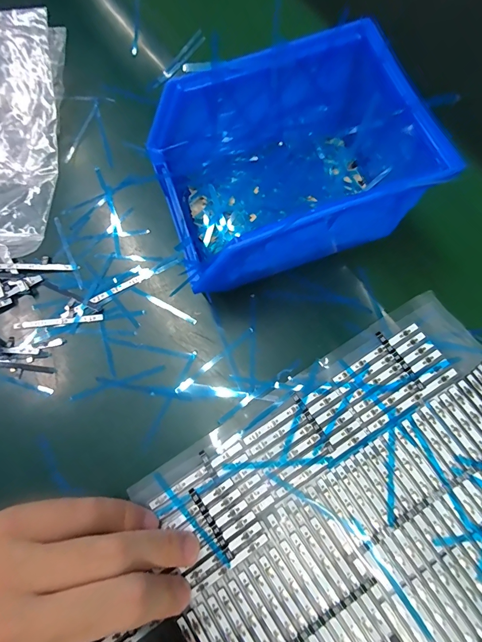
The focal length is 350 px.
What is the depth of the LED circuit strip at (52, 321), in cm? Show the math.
Endpoints: (13, 327), (103, 317)
Real size ≈ 6.0 cm
Size in pixels = √((103 − 13)² + (327 − 317)²) = 91 px
Distance = focal length × real size / size in pixels = 350 × 6.0 / 91 = 23.1 cm
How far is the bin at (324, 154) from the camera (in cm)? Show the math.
Endpoints: (169, 212), (439, 124)
Real size ≈ 17.0 cm
Size in pixels = √((439 − 169)² + (212 − 124)²) = 284 px
Distance = focal length × real size / size in pixels = 350 × 17.0 / 284 = 21.0 cm
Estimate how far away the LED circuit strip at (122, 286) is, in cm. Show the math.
Endpoints: (93, 303), (151, 270)
Real size ≈ 4.5 cm
Size in pixels = √((151 − 93)² + (303 − 270)²) = 67 px
Distance = focal length × real size / size in pixels = 350 × 4.5 / 67 = 23.5 cm
